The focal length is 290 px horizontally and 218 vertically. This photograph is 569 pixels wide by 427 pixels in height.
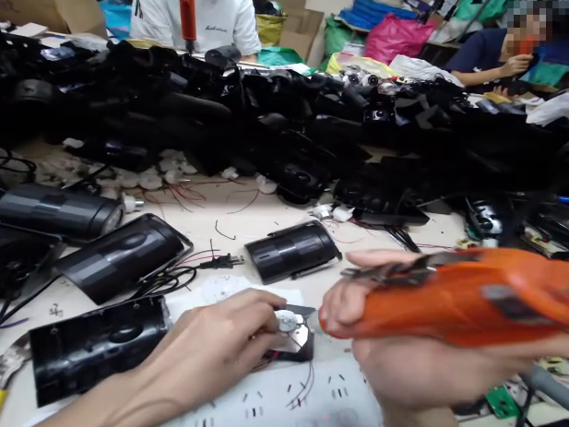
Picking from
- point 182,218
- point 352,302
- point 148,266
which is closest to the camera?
point 352,302

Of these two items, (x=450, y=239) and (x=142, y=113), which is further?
(x=450, y=239)

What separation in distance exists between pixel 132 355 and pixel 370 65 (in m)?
1.549

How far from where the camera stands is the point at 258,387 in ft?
0.969

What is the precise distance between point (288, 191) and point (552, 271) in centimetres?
38.9

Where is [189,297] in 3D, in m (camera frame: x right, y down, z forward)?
(-0.113, 0.132, 0.368)

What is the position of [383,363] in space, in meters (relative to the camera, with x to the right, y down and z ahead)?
(0.058, 0.114, 0.182)

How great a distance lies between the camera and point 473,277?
11.8cm

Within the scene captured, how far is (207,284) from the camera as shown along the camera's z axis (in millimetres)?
384

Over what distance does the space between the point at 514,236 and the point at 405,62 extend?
1073 mm

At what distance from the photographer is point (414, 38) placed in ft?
6.238

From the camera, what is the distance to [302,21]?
7.128 ft

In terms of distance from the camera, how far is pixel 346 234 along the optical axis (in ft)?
1.593

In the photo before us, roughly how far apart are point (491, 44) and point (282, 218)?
1516 millimetres

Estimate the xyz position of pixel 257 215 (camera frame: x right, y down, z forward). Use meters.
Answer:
(-0.044, 0.002, 0.479)

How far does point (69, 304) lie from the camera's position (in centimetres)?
33.9

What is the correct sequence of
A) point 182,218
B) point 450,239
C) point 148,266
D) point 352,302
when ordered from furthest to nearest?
point 450,239, point 182,218, point 148,266, point 352,302

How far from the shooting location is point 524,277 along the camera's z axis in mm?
105

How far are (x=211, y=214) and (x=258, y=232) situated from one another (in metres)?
0.083

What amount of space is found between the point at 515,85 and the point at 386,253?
4.969 feet

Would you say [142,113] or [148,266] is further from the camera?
[142,113]

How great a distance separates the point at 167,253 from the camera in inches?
13.80

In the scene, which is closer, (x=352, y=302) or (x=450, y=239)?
(x=352, y=302)
